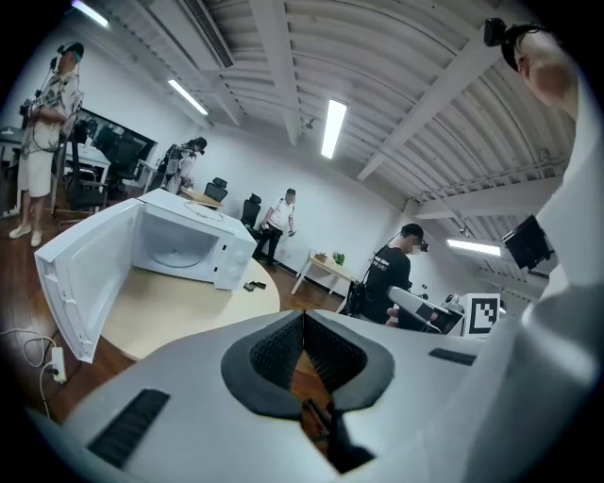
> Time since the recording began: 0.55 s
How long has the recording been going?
0.55 seconds
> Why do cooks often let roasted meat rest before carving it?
So it keeps more of its juices
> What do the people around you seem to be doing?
Recording demonstrations with wearable gear
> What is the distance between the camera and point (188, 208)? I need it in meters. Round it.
approximately 0.5 m
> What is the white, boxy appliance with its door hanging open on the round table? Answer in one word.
Microwave
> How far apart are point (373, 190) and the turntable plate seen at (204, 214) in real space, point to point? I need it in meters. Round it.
approximately 3.4 m
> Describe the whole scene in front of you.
A wide fisheye view shows a large room with white walls, a wooden floor and long bright lights on a ribbed ceiling. An open white appliance sits on a pale round table ahead of the gripper's dark fingers. Several people wearing headgear stand or work around the room, with desks and office chairs behind them.
